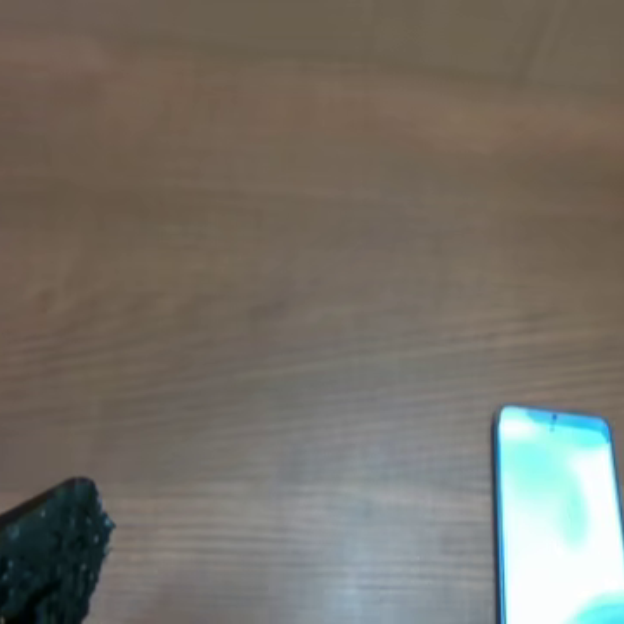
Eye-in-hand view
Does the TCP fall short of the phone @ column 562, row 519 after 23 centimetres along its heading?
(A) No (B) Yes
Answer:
A
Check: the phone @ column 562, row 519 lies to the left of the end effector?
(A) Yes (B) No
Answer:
B
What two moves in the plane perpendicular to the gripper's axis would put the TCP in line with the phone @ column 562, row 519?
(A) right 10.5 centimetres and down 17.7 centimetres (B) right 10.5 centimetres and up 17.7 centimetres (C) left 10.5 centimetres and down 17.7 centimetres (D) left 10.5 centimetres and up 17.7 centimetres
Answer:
A
